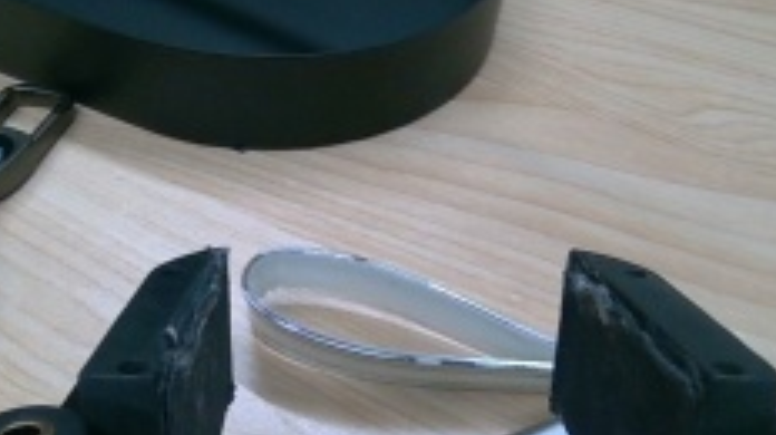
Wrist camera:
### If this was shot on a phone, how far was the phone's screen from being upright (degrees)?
About 46 degrees

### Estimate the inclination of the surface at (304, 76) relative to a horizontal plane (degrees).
About 87 degrees

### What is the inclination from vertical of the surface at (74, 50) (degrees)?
About 0 degrees

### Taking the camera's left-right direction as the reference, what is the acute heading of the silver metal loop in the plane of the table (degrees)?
About 11 degrees

